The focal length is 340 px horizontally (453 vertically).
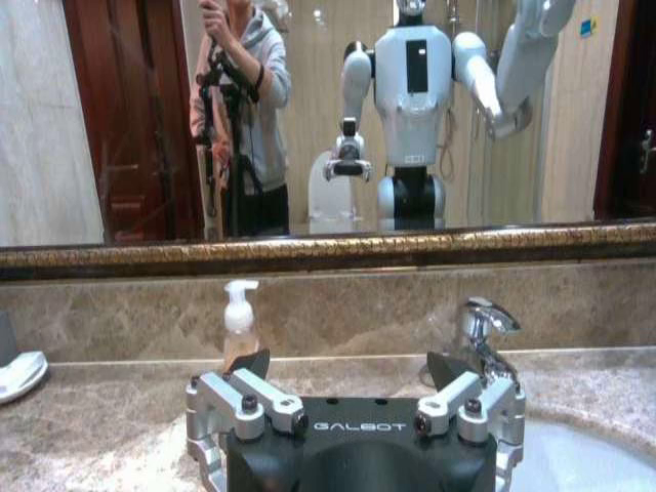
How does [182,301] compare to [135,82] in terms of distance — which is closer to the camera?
[182,301]

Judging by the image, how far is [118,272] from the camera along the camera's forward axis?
45.5 cm

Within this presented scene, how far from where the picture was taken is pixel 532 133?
166.3 centimetres

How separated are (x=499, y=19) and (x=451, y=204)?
84.3 cm

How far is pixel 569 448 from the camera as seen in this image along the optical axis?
0.347 meters

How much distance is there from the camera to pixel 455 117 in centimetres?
193.5

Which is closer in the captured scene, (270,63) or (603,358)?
(603,358)

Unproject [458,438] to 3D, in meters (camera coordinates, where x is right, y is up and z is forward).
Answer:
(0.039, -0.045, 0.103)

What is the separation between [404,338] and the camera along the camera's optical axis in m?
0.447

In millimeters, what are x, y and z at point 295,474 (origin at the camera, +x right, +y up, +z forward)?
(-10, -47, 92)

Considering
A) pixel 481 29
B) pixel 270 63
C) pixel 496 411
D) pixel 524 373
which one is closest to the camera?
pixel 496 411

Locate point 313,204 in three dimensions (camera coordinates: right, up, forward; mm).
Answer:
(-107, 179, 1787)

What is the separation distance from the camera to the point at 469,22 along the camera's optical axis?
6.500ft

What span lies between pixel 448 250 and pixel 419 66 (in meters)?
0.584

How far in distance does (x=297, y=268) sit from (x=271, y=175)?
0.794 metres

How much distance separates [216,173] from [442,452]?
47.98 inches

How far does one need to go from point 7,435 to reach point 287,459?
465 mm

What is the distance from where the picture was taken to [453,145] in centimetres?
196.7

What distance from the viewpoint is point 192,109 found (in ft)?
3.921

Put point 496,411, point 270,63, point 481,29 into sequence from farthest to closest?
1. point 481,29
2. point 270,63
3. point 496,411

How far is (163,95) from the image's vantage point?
1359mm

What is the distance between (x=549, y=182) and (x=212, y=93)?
1.501 m

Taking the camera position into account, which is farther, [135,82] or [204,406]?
[135,82]
